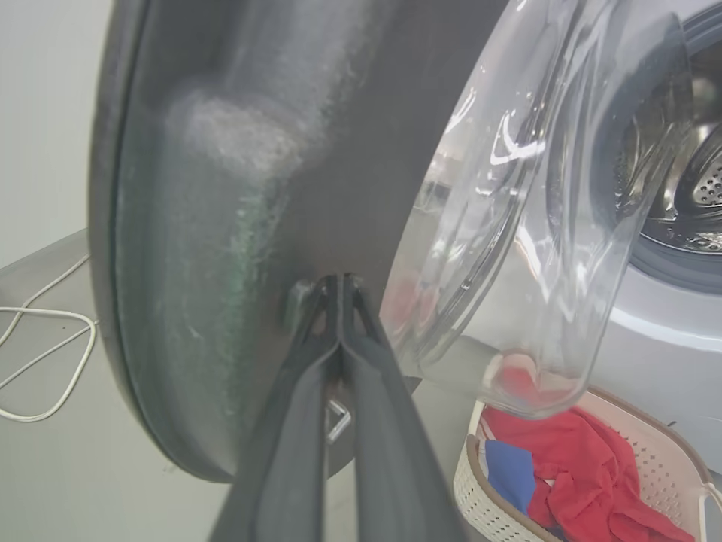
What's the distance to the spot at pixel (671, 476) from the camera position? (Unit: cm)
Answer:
Maybe 50.0 cm.
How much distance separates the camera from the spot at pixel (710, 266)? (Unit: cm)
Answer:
Approximately 46.4 cm.
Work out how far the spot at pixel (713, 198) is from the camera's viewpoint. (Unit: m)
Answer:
The depth is 0.706 m.
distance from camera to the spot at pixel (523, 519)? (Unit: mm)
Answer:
404 mm, roughly.
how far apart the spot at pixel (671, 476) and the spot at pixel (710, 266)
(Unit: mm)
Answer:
About 292 mm apart.
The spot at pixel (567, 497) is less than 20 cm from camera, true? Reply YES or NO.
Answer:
NO
